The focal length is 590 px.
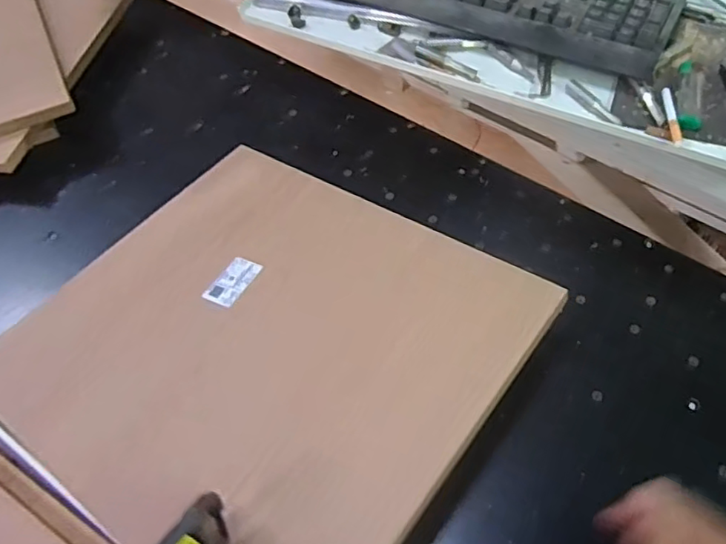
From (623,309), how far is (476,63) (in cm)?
32.3

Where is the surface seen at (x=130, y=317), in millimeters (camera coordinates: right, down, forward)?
(-244, 50, 701)

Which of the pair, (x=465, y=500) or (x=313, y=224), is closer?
(x=465, y=500)

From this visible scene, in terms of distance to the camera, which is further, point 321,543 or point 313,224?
point 313,224

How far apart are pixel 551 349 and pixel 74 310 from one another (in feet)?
1.751

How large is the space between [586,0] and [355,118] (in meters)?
0.386

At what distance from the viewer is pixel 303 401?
57.5 cm

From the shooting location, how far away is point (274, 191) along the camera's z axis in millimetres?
777

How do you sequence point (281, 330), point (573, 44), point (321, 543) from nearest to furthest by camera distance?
point (321, 543)
point (573, 44)
point (281, 330)

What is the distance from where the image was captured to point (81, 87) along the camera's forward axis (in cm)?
95.3

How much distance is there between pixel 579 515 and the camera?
0.535 meters

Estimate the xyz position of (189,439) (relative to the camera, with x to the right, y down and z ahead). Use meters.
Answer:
(-0.155, 0.157, 0.592)

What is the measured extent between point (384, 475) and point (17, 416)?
379 millimetres

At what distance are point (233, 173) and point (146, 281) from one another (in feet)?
0.608

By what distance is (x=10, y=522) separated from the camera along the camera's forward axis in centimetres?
182.4

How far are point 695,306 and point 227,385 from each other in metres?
0.523

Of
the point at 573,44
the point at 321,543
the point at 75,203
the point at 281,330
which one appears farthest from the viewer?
the point at 75,203

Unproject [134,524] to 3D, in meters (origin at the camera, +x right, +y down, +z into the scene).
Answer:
(-0.189, 0.216, 0.552)

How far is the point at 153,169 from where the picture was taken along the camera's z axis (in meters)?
0.874

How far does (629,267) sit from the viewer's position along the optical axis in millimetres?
677

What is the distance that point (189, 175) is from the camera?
2.789ft

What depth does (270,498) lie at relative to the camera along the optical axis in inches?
20.44

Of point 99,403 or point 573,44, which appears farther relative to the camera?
point 99,403
